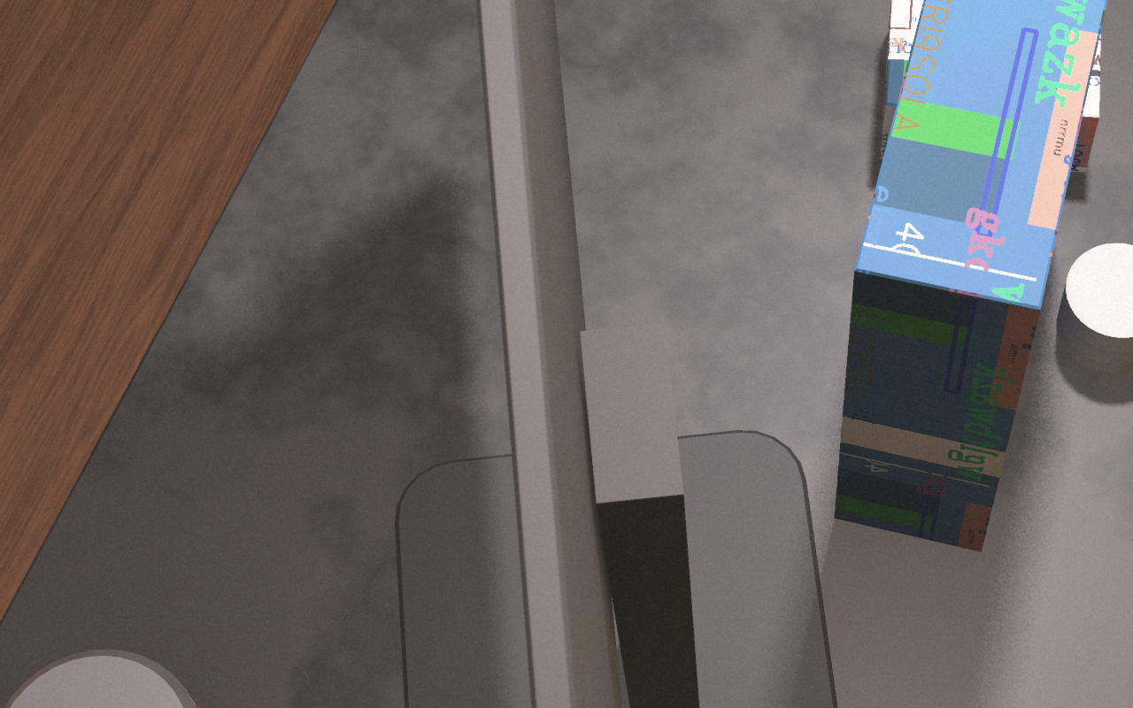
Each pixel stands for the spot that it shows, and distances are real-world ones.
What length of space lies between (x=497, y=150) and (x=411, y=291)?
55.1 centimetres

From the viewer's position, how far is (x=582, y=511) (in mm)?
577

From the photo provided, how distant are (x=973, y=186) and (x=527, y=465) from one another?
1.210ft

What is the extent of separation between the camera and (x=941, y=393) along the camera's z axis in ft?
2.698

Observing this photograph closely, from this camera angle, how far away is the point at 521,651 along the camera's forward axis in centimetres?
92.9

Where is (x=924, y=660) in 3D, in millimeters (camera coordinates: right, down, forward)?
(142, 122, 926)

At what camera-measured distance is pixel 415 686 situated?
3.040 feet

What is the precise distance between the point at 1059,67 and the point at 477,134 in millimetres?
333

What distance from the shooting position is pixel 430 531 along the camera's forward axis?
3.133 feet

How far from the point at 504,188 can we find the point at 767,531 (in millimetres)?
501

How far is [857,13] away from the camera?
1.060 m

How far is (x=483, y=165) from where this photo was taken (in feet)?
3.413

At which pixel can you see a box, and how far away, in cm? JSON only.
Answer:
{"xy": [959, 260], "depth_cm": 75.7}

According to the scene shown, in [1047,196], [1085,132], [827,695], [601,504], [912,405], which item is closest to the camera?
[601,504]

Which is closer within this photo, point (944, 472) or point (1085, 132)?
point (944, 472)

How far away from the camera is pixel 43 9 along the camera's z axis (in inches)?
78.18

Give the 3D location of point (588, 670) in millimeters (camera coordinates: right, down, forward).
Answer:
(5, 67, 496)

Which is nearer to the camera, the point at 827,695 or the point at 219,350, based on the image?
the point at 827,695
